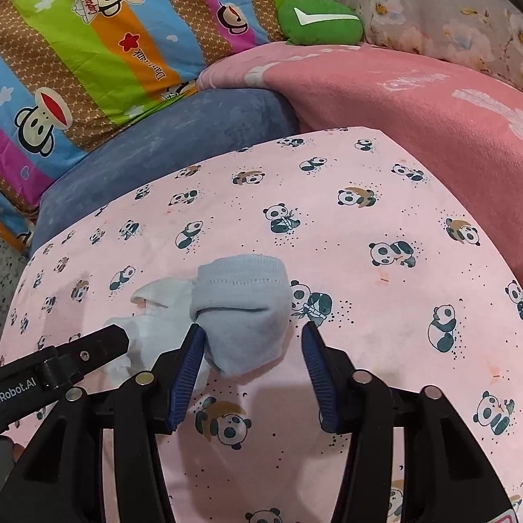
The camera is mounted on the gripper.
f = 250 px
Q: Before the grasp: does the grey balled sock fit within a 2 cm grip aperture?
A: No.
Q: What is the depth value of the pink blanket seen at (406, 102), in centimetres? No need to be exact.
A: 25 cm.
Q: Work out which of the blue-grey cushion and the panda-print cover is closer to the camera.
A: The panda-print cover.
